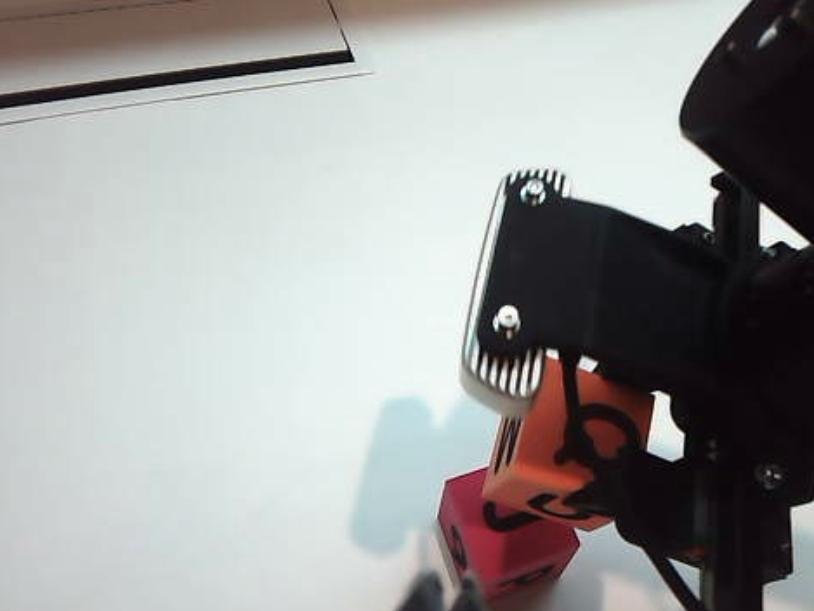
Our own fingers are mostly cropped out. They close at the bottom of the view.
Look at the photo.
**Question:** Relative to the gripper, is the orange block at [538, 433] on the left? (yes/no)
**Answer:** no

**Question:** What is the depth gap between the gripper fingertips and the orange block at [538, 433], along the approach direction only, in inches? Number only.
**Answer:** 6.8

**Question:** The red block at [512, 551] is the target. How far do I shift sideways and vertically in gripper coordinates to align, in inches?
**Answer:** right: 0.1 / down: 8.2

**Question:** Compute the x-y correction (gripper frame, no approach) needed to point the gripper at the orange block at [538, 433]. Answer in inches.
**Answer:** right: 0.5 / down: 4.4

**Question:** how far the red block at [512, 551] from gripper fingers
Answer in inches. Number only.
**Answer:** 11.4

